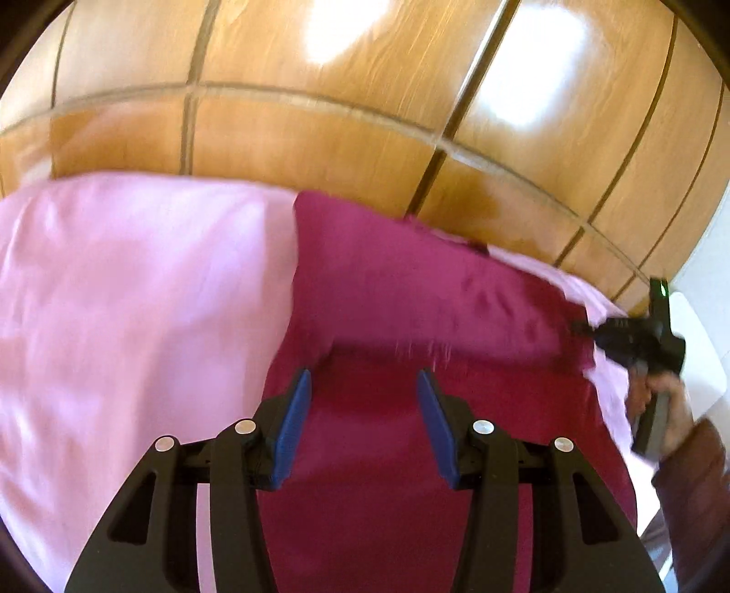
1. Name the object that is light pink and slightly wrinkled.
It is a pink sheet of fabric.
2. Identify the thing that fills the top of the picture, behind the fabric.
It is a shiny surface of brown wooden panels with dark lines between them.
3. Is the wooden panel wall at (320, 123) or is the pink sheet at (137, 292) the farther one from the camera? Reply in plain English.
The wooden panel wall is the farther one.
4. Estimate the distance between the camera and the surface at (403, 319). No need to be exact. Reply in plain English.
The depth is 222 millimetres.
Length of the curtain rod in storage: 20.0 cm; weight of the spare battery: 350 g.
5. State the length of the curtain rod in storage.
20.0 cm
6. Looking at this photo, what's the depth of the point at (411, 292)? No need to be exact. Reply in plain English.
It's about 237 millimetres away.
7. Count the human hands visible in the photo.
One hand.
